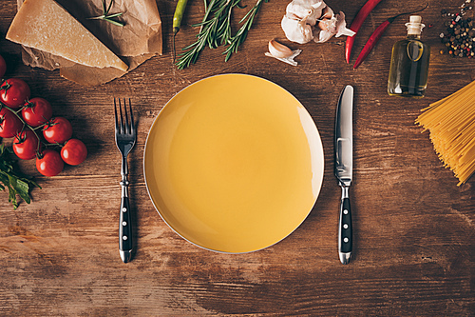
**Question:** Which one's longer overall, the olive oil bottle @ 409,63 or the knife @ 344,168?
**Answer:** The knife

**Question:** Which one's longer overall, the fork @ 125,148 or the garlic clove @ 282,52?
**Answer:** The fork

**Question:** what is distance of the knife @ 344,168 to the camera
**Answer:** About 41.8 cm

**Question:** Looking at the picture, what's the actual width of the olive oil bottle @ 409,63?
**Answer:** About 4.6 cm

**Question:** How wide does the garlic clove @ 282,52 measure?
**Answer:** About 1.9 cm

